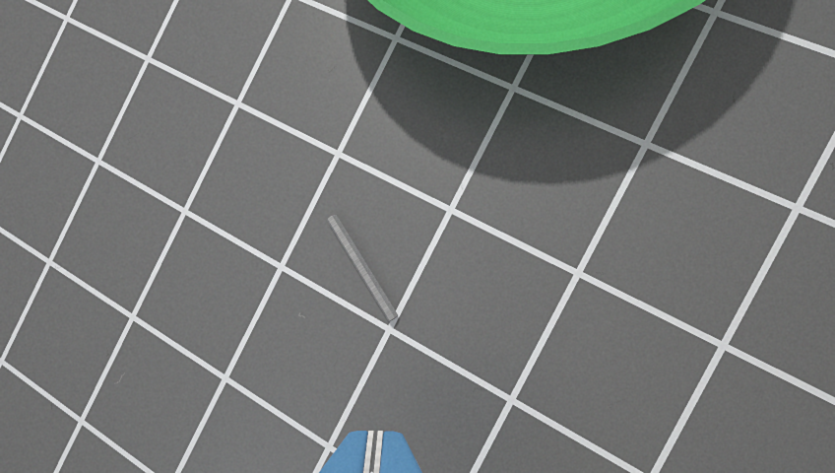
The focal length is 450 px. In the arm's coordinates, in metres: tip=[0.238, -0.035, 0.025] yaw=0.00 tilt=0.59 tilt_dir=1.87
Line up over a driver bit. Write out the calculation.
Driver bit: at (362, 268)
Spot straight below the gripper: (409, 393)
Offset right in the picture ~ -0.017 m
Offset up in the picture ~ 0.043 m
Picture right, in the arm's axes = (cos(yaw), sin(yaw)) = (cos(0.00), sin(0.00)) = (1.000, 0.000)
Picture up, in the arm's axes = (-sin(yaw), cos(yaw)) = (0.000, 1.000)
Move = offset right * picture right + offset up * picture up = -0.017 * (1.000, 0.000) + 0.043 * (0.000, 1.000) = (-0.017, 0.043) m
Target = tip + move = (0.238, -0.035) + (-0.017, 0.043) = (0.221, 0.008) m
Distance to move = sqrt((-0.017)**2 + 0.043**2) = 0.046 m
Lined up before moving (within 0.02 m)? 0.046 >= 0.02, so no
